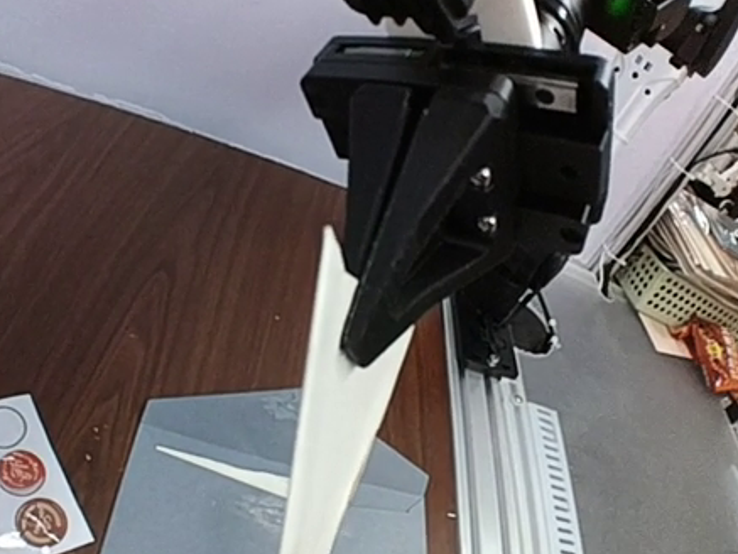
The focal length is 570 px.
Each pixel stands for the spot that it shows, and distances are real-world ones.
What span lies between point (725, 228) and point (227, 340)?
2.601 ft

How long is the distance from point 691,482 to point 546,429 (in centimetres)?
22.9

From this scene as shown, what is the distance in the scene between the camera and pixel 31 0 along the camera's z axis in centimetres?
60.1

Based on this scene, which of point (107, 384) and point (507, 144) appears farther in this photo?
point (107, 384)

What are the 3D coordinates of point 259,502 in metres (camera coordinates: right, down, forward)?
(-0.072, 0.150, 0.354)

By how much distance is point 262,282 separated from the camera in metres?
0.52

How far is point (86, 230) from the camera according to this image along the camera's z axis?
18.48 inches

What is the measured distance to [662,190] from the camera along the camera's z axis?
0.74 m

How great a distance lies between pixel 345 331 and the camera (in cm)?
14.6

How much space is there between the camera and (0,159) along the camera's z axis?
0.49 meters

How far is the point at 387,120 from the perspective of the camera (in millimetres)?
160

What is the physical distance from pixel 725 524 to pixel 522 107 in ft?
2.07

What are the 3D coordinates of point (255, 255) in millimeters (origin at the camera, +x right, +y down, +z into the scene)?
(-109, -21, 541)

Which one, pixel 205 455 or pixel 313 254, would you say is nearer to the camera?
pixel 205 455

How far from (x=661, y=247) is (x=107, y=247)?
72.9 centimetres

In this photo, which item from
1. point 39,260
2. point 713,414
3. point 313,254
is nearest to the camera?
point 39,260

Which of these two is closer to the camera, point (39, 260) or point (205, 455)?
point (205, 455)

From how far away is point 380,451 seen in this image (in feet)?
1.39

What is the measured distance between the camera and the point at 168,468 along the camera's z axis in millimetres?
342

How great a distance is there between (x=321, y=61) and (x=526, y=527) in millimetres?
400

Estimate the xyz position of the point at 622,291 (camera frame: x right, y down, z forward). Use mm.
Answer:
(395, 18, 831)

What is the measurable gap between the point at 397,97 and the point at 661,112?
679 mm

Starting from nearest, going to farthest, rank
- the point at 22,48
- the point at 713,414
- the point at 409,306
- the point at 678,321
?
the point at 409,306 → the point at 22,48 → the point at 713,414 → the point at 678,321
